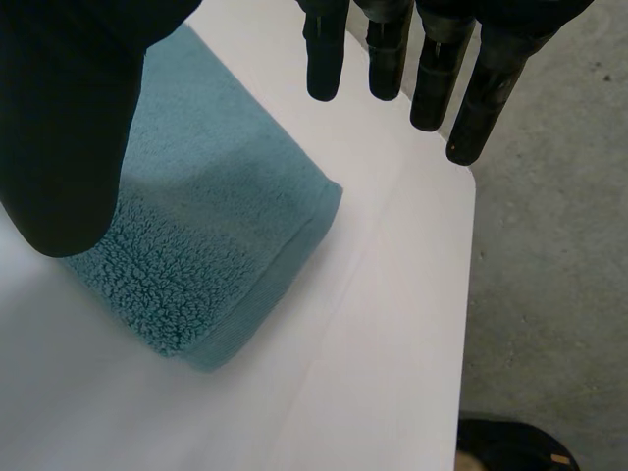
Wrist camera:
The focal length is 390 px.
> Tell me how far it is between the surface at (584, 445) and the surface at (562, 239). (in centimeters) Number only.
57.0
> If I'm looking through this camera, how far away is the surface at (512, 392) in centimeters? Number only.
88.2
> Estimate the depth separation of the surface at (584, 445) relative to the surface at (562, 239). (in centimeters) Number only.
23.0
> Which one is less deep in the scene, the surface at (482, 350) or the surface at (304, 273)?
surface at (304, 273)
> Camera distance of the surface at (364, 311) in centimeters? Number only.
27.6
> The surface at (364, 311) and the surface at (304, 273): distance in centimeters? Number only.
5.7
> How far would I have to move to get from the surface at (579, 300) to the surface at (512, 392) in a straight line in centimeters? Number only.
30.3
> What's the distance to the surface at (579, 300) from the camera position in centimeters? Number only.
70.2
